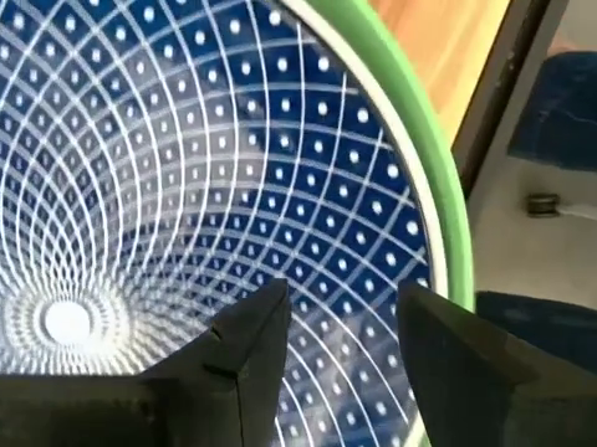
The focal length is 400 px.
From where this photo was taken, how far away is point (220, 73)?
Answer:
Approximately 11.7 centimetres.
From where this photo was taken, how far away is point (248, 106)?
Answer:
Approximately 11.9 centimetres.
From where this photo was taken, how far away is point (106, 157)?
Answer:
Approximately 12.4 centimetres.
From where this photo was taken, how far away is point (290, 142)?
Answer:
Approximately 12.0 centimetres.
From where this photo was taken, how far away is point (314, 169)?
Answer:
Approximately 12.0 centimetres.
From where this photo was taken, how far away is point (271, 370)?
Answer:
Approximately 8.3 centimetres.
